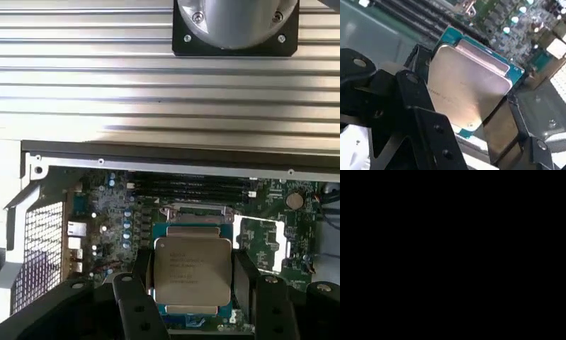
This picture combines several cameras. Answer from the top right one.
How far from point 559,8 is the cpu at pixel 466,88?
[A] 49.6 cm
[B] 24.6 cm
-> [B]
depth from camera for the cpu at pixel 466,88
[A] 14.1 cm
[B] 25.7 cm
-> [A]
How far from the camera would you say point 434,102 is?
[A] 14.5 cm
[B] 24.7 cm
[C] 8.5 cm
-> [A]
Of point 529,58 and point 429,157, which one is farther from the camera?
[A] point 529,58
[B] point 429,157
-> [A]
